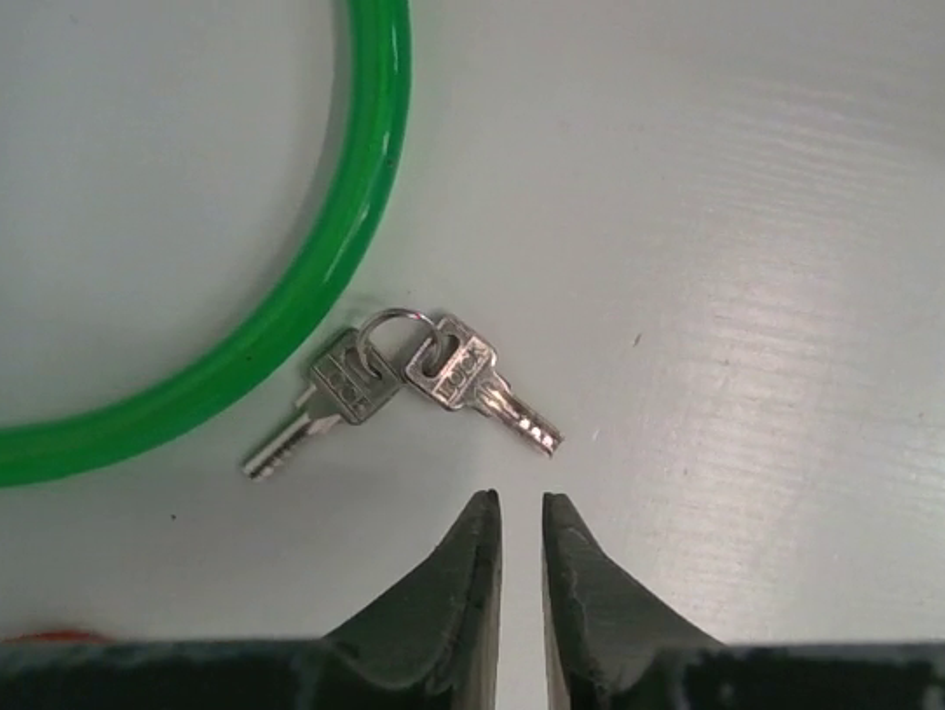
Straight-line distance, gripper fingertips to the key at (461, 381)?
Answer:
37 millimetres.
